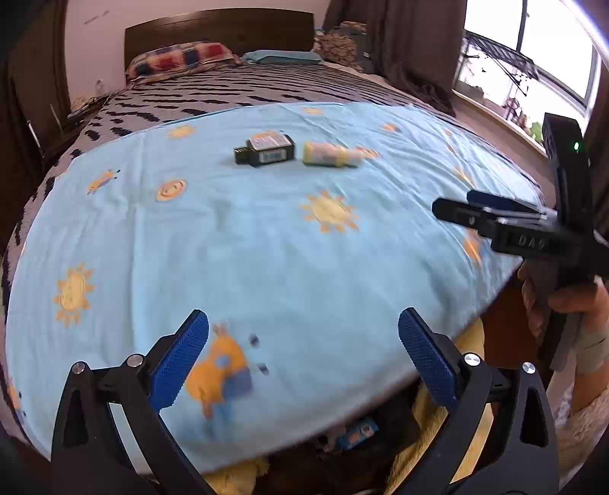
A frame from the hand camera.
Tell me which of point 271,85 and point 287,342 is more distant from the lens. -> Point 271,85
Tell me which of point 179,371 and point 346,353 is more distant from the lens. -> Point 346,353
Tell me which of point 158,225 and point 310,309 is more distant from the lens. -> Point 158,225
In three-dimensional space, how far apart are point 287,342 and point 346,353? -> Roughly 4.2 cm
How far does point 155,173 lie from the point of view of this shot? -> Roughly 26.8 cm
what is distance between point 271,85 and point 310,309 -> Roughly 77.8 cm
